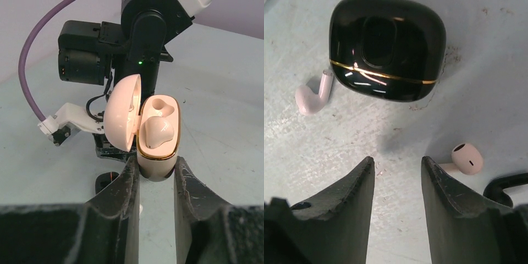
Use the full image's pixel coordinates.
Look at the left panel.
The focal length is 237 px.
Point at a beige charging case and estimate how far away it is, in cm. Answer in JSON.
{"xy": [156, 168], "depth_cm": 12.0}
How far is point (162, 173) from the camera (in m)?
0.123
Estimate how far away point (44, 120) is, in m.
0.290
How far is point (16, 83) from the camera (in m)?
0.615
